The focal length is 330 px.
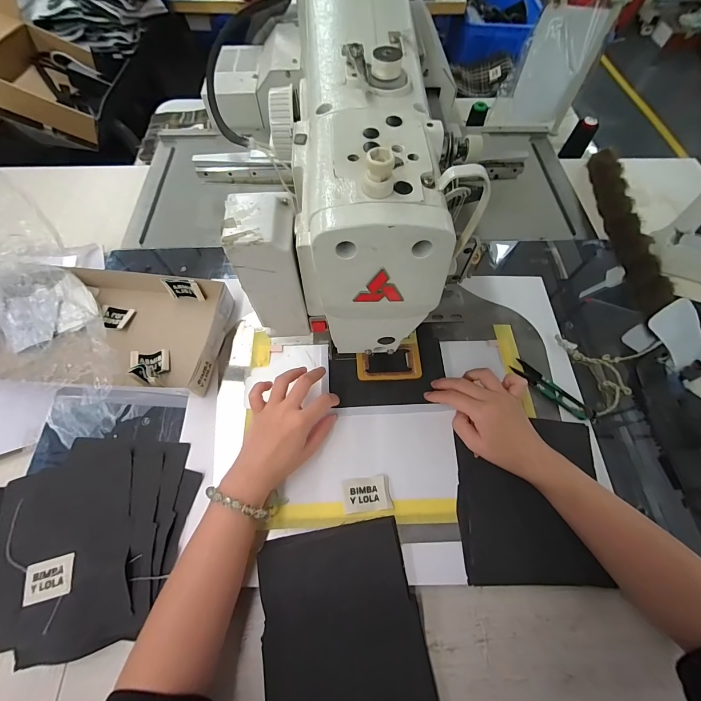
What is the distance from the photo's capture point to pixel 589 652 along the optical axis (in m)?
0.325

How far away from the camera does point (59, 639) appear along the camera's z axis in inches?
12.04

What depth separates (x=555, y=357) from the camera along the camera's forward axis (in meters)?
0.444

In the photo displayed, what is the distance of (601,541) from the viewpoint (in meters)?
0.322

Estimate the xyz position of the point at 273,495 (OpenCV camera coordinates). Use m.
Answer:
(-0.087, 0.162, 0.363)

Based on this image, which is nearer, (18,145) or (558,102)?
(558,102)

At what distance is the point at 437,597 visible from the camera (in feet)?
1.121

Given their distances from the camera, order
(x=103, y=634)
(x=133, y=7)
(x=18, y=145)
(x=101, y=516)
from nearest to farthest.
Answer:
(x=103, y=634) < (x=101, y=516) < (x=18, y=145) < (x=133, y=7)

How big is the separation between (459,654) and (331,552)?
0.515ft

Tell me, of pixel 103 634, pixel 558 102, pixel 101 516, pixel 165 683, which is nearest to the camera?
pixel 165 683

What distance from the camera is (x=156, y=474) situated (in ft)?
1.224

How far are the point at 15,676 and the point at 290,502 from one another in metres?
0.294

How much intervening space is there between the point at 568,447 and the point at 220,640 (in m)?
0.419

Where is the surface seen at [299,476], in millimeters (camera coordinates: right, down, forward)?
(-58, 144, 374)

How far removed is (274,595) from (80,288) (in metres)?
0.458

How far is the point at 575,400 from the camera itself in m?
0.414

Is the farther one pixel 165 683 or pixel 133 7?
pixel 133 7

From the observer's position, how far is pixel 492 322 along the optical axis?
47.0 cm

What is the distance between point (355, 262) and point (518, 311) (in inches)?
14.14

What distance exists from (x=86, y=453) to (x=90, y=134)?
107.2cm

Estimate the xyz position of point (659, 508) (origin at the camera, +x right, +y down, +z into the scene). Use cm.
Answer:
(34.9, 17.8, 36.8)

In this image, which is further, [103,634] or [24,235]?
[24,235]

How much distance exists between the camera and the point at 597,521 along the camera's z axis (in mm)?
321
